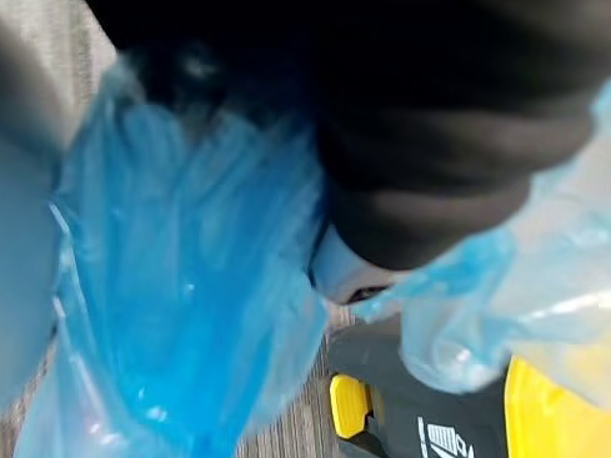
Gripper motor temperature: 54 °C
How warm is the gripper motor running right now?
The gripper motor is at 54 °C.
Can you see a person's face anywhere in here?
No, there's no face in view.
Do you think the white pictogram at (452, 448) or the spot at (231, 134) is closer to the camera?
the spot at (231, 134)
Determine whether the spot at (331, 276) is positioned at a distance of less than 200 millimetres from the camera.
yes
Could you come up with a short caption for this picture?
Crinkled translucent plastic crowds a close-up view from a gripper.
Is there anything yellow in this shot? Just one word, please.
Yes
